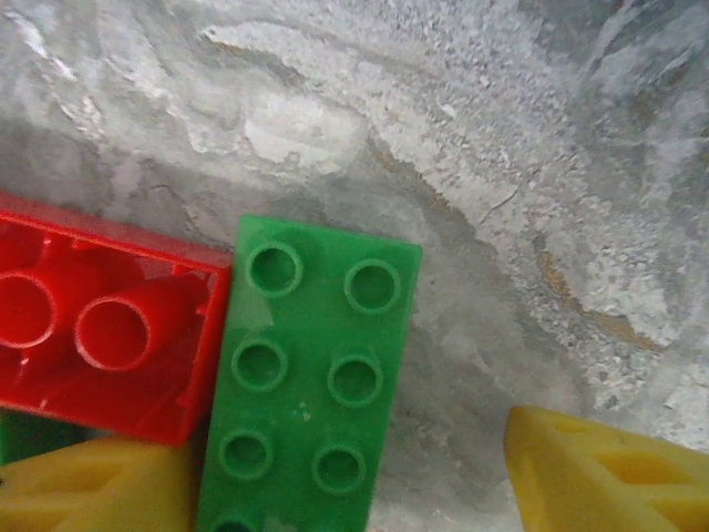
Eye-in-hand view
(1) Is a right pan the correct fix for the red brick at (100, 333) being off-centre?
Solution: no
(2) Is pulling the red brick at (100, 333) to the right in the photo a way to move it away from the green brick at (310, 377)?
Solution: no
